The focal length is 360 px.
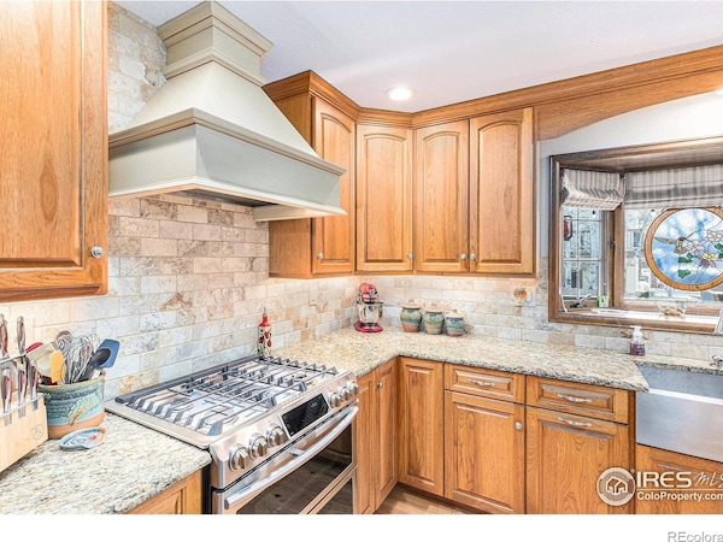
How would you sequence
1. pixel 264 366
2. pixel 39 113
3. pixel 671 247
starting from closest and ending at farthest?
1. pixel 39 113
2. pixel 264 366
3. pixel 671 247

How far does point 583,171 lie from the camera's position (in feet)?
7.28

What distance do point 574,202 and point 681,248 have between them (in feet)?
2.14

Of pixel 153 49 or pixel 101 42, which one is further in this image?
pixel 153 49

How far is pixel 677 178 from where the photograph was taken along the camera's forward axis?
2.08m

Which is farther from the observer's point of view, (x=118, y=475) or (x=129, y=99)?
(x=129, y=99)

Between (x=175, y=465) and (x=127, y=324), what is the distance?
2.30 ft

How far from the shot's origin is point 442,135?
2387 mm

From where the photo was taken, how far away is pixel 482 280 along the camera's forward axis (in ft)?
8.29

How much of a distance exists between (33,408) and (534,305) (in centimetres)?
248

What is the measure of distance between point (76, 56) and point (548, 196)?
2338 mm

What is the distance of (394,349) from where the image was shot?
2177 millimetres

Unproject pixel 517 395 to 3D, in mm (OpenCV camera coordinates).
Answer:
(816, 654, 1872)

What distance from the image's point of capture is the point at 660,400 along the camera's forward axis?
5.21ft

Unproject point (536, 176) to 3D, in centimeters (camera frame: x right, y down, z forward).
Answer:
(104, -56, 212)

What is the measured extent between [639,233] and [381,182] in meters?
1.64

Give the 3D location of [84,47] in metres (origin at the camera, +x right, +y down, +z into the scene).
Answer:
(-0.77, -0.62, 0.98)

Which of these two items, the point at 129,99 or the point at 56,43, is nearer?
the point at 56,43

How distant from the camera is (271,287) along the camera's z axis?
6.95ft

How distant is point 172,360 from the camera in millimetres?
1584

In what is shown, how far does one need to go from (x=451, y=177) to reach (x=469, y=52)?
77cm

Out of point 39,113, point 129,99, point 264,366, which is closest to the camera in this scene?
point 39,113

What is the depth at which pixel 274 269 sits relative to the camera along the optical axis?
207 cm
